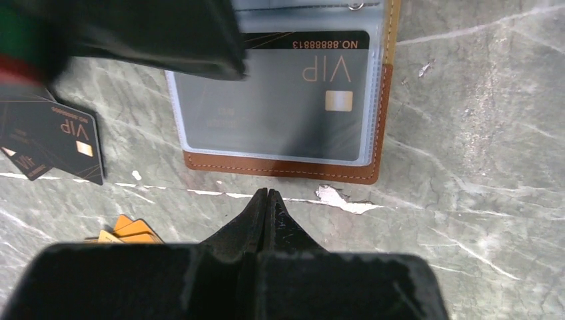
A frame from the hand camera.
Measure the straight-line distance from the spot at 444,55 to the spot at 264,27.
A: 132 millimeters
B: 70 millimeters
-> B
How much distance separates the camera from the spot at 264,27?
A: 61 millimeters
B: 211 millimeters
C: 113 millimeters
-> C
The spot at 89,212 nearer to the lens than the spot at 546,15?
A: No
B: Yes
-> A
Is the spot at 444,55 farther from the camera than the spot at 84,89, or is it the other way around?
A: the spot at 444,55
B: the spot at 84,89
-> B
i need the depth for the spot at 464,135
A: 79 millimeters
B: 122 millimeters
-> B
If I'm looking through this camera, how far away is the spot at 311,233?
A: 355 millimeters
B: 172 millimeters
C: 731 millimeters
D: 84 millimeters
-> B
